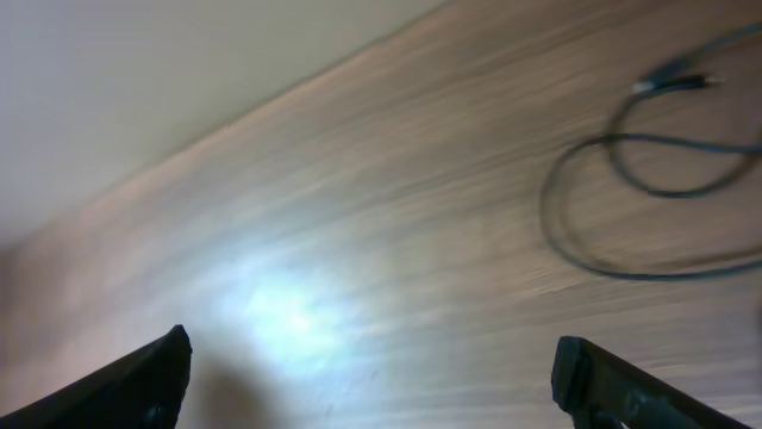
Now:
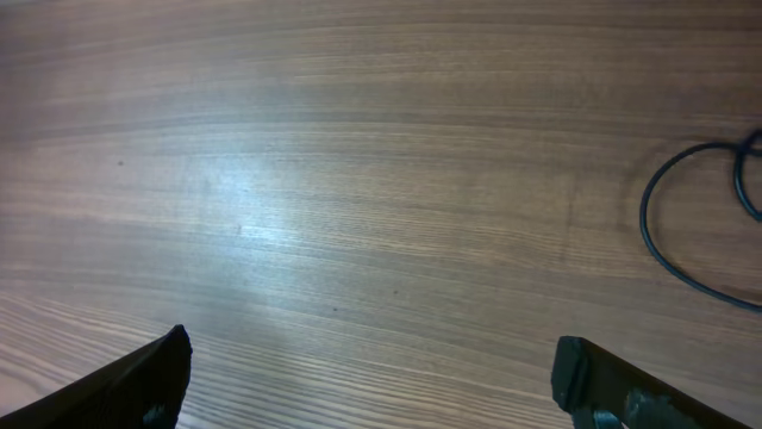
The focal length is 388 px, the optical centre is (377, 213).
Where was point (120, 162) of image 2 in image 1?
[127, 341]
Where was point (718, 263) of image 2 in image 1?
[633, 245]
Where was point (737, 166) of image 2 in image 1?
[610, 154]
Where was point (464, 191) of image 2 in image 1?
[400, 262]
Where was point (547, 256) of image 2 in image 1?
[487, 295]
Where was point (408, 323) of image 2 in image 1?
[394, 402]
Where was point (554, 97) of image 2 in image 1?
[442, 154]
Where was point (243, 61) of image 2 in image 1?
[198, 219]
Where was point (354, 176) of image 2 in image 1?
[309, 284]
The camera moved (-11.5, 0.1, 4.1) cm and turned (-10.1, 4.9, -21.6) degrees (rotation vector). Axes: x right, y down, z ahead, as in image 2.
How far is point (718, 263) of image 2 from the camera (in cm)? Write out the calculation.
In image 1: (633, 245)
Lens distortion: small
With the camera's turn undone = (633, 245) rotated by (10.1, -4.9, 21.6) degrees = (569, 258)
Parallax in x = 569 − 718 = -149 px
Pixels from centre = 569 − 377 = 192 px
Depth = (focal length × move right − pixels from centre × move ahead) ÷ parallax = (388 × (-11.5) − 192 × 4.1) ÷ (-149) = (-4462 − 787.2) ÷ (-149) = -5249.2 ÷ (-149) = 35.2 cm
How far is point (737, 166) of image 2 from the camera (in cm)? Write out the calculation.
In image 1: (610, 154)
Lens distortion: small
With the camera's turn undone = (610, 154) rotated by (10.1, -4.9, 21.6) degrees = (590, 171)
Parallax in x = 590 − 737 = -147 px
Pixels from centre = 590 − 377 = 213 px
Depth = (focal length × move right − pixels from centre × move ahead) ÷ parallax = (388 × (-11.5) − 213 × 4.1) ÷ (-147) = (-4462 − 873.3) ÷ (-147) = -5335.3 ÷ (-147) = 36.3 cm
